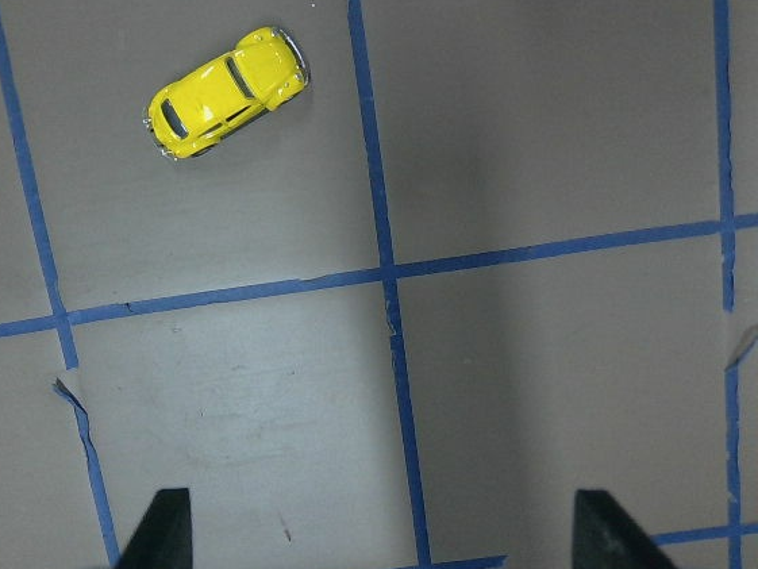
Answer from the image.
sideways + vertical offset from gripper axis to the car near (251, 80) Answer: 6.4 cm left and 15.6 cm up
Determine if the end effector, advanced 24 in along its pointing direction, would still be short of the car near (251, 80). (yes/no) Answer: no
